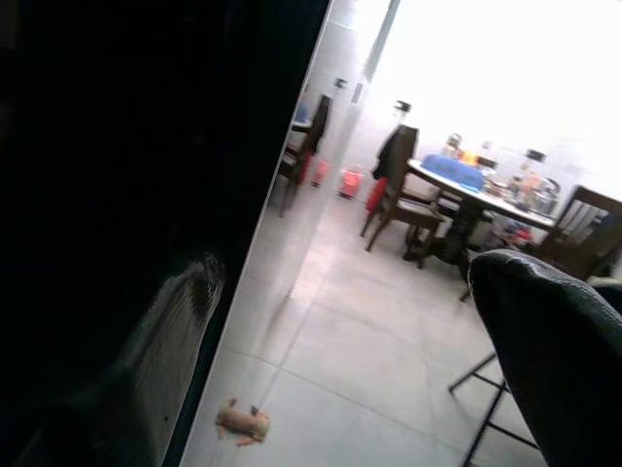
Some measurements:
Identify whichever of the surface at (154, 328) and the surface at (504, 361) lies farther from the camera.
the surface at (504, 361)
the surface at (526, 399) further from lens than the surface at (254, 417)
no
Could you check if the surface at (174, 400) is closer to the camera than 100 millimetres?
yes
